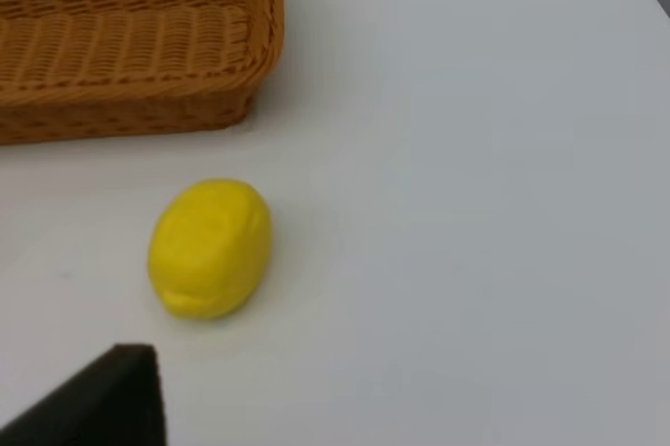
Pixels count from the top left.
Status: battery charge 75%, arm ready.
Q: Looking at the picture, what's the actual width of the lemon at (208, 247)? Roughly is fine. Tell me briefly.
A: About 7 cm, judging by the image.
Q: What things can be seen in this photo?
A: A lemon, part of a brown woven basket, a white surface and a dark shape that is probably part of the gripper.
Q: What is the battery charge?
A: The battery charge is 75%.
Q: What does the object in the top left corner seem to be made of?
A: It seems to be made of woven wicker or a similar material.
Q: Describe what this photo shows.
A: A yellow lemon sits on a plain white surface, with part of a brown woven basket at the top left. A dark, blurry shape, probably part of the gripper, shows at the bottom left. The right side of the surface is mostly empty.
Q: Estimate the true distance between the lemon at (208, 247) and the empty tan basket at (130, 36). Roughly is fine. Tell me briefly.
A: The distance is about 29 cm.
